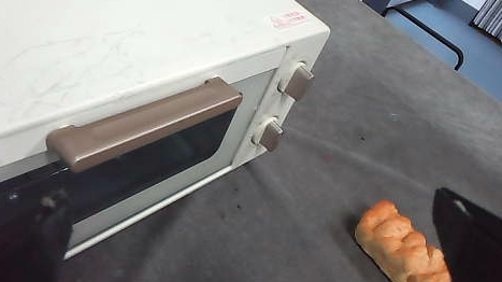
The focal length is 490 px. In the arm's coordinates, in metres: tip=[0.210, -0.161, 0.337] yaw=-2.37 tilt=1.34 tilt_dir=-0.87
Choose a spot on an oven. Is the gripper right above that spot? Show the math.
Oven: pixel (97, 34)
Where the gripper would land: below the picture
Gap right in the picture: about -0.087 m
Gap up in the picture: about 0.212 m
Picture right, in the arm's axes = (cos(yaw), sin(yaw)) = (cos(-2.37), sin(-2.37)) = (-0.717, -0.697)
Picture up, in the arm's axes = (-sin(yaw), cos(yaw)) = (0.697, -0.717)
Move = gap right * picture right + gap up * picture up = -0.087 * (-0.717, -0.697) + 0.212 * (0.697, -0.717) = (0.210, -0.091) m
Goal = tip + move = (0.210, -0.161) + (0.210, -0.091) = (0.420, -0.252) m
Length of the move = sqrt(0.210^2 + (-0.091)^2) = 0.229 m
Lined up (within 0.02 m)? 0.229 >= 0.02, so no
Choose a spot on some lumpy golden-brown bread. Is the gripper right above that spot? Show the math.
Lumpy golden-brown bread: pixel (401, 249)
Where the gripper would land: below the picture
Gap right in the picture: about 0.232 m
Gap up in the picture: about 0.237 m
Picture right, in the arm's axes = (cos(yaw), sin(yaw)) = (cos(-2.37), sin(-2.37)) = (-0.717, -0.697)
Picture up, in the arm's axes = (-sin(yaw), cos(yaw)) = (0.697, -0.717)
Move = gap right * picture right + gap up * picture up = 0.232 * (-0.717, -0.697) + 0.237 * (0.697, -0.717) = (-0.001, -0.332) m
Goal = tip + move = (0.210, -0.161) + (-0.001, -0.332) = (0.209, -0.493) m
Length of the move = sqrt((-0.001)^2 + (-0.332)^2) = 0.332 m
Lined up (within 0.02 m)? 0.332 >= 0.02, so no
